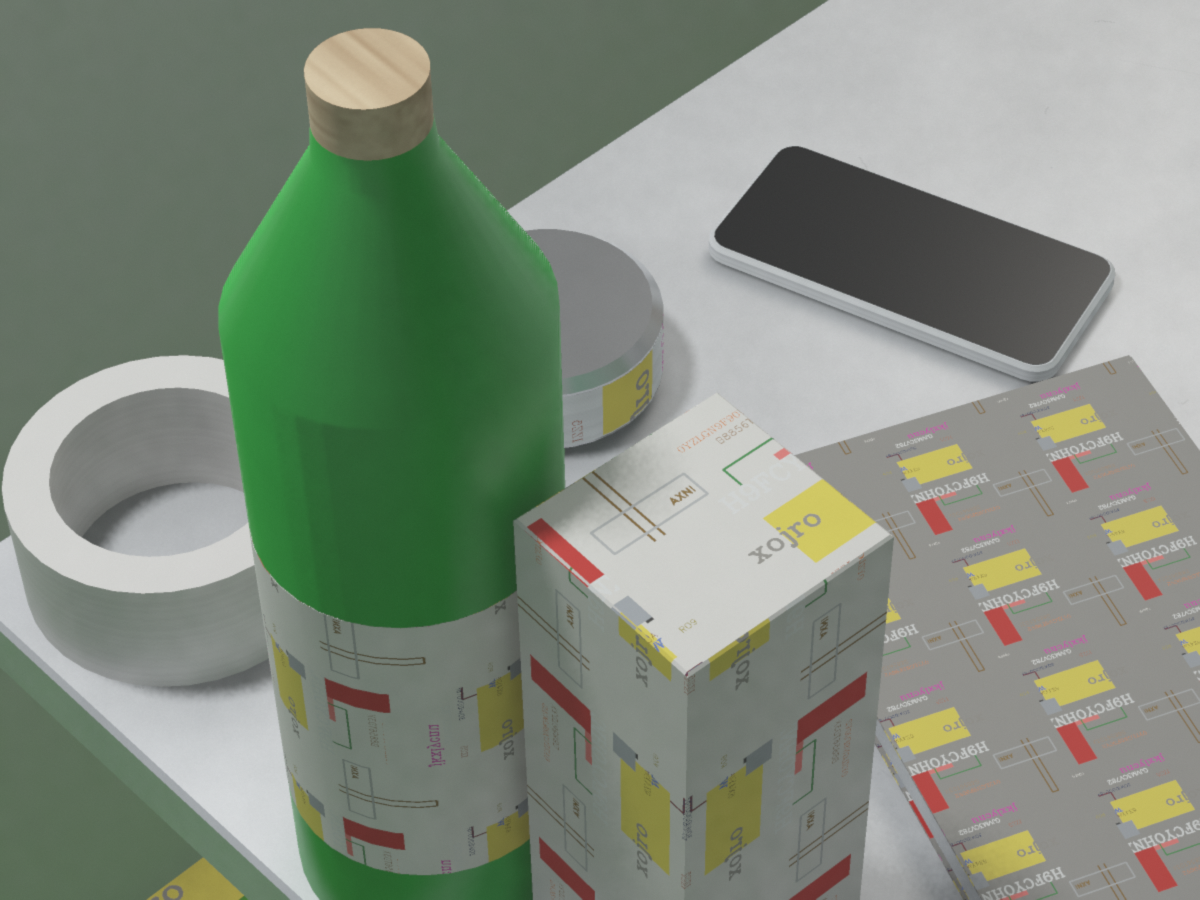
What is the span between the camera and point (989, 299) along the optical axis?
1064 mm

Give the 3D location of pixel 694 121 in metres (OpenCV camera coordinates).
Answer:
(0.038, -0.130, 1.147)

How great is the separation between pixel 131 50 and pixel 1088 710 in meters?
0.677

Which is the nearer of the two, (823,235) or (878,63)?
(823,235)

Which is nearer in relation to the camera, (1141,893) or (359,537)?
(359,537)

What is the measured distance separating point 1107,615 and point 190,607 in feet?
0.984

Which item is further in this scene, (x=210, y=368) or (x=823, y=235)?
(x=823, y=235)

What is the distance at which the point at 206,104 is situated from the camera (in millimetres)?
1470

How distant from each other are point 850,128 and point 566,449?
0.671 feet

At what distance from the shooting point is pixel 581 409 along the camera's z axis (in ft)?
3.313

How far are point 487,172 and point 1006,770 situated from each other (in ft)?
2.727

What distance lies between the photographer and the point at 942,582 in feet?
3.162

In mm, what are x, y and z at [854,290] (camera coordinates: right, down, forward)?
(94, -59, 1068)

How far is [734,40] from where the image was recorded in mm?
1788

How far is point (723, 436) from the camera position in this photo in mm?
768

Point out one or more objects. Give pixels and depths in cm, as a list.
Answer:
- bottle (394, 483): 73.0 cm

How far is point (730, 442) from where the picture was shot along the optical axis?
766 millimetres

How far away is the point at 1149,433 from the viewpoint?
39.72 inches
